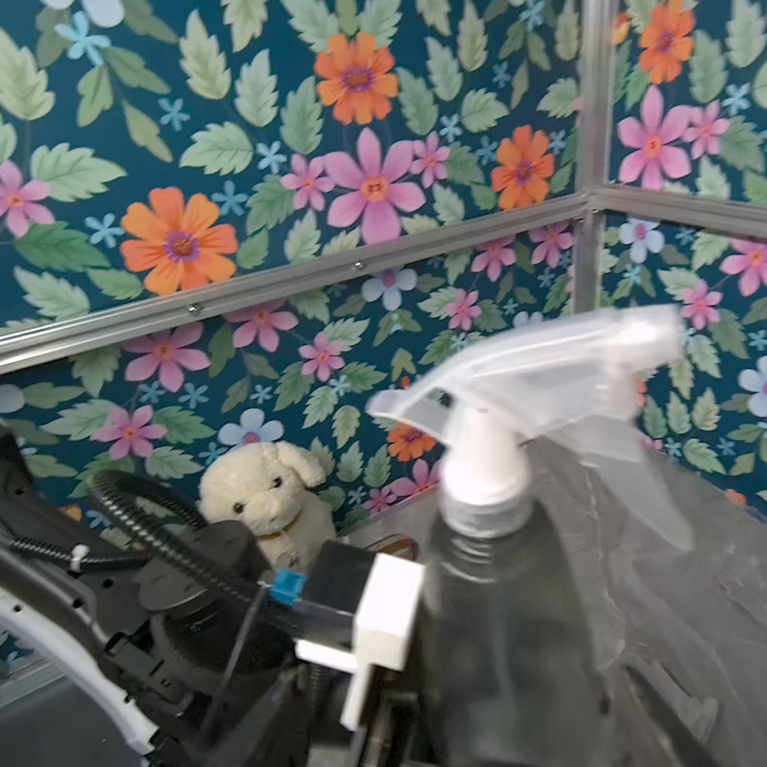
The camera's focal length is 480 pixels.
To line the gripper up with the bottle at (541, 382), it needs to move 0.026 m to the right.
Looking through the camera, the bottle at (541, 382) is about 0.138 m away.
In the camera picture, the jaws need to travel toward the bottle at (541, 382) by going up.
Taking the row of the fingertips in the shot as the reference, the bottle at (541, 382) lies above it.
